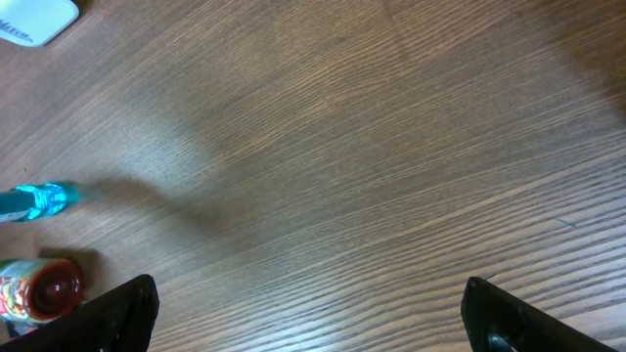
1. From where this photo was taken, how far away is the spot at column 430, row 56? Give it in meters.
The depth is 0.252 m.
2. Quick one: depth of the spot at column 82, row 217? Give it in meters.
Maybe 0.370 m.
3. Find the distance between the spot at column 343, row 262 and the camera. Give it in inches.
The depth is 11.3 in.
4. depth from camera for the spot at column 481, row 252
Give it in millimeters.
254 mm.
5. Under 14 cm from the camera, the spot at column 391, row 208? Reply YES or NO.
NO
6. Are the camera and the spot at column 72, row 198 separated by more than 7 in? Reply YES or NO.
YES
